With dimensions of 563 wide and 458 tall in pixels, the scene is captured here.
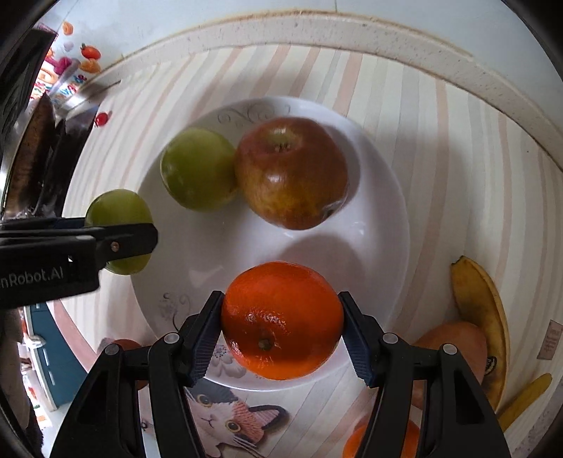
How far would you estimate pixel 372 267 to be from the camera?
121 mm

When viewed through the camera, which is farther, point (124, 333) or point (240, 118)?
point (124, 333)

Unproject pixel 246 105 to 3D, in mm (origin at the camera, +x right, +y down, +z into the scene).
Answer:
(-25, -102, 142)

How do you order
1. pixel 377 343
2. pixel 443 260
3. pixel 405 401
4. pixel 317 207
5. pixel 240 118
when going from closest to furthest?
pixel 405 401
pixel 377 343
pixel 317 207
pixel 443 260
pixel 240 118

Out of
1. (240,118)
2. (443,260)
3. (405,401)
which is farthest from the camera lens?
(240,118)

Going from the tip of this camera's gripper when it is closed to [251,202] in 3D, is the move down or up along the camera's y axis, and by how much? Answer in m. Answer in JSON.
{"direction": "up", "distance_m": 0.056}

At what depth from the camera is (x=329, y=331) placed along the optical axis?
83 mm

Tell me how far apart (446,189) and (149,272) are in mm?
248

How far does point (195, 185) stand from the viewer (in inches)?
4.72

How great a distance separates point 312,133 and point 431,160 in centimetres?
11.4

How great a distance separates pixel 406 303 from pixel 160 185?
213 mm

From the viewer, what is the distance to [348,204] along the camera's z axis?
0.137 metres

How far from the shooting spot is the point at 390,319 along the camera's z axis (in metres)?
0.132

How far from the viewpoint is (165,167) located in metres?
0.120

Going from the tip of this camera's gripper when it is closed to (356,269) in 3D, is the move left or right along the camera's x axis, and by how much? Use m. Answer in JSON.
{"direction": "right", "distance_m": 0.047}

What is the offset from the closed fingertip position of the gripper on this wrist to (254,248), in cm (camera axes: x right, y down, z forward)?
(-1.9, -3.0, 2.5)

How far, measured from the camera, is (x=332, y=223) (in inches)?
5.53

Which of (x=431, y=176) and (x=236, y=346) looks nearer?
(x=236, y=346)

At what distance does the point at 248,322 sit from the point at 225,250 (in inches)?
3.41

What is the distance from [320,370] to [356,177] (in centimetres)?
12.1

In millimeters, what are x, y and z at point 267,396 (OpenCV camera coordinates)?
(-10, 130, 145)

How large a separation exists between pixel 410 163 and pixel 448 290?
0.329ft

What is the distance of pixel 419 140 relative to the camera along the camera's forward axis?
0.450ft

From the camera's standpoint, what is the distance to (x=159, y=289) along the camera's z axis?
0.158 meters

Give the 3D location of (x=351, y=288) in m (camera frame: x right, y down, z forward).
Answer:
(0.046, 0.031, 0.130)

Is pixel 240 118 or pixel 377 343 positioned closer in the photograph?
pixel 377 343

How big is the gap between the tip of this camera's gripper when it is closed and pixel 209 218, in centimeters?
8.5
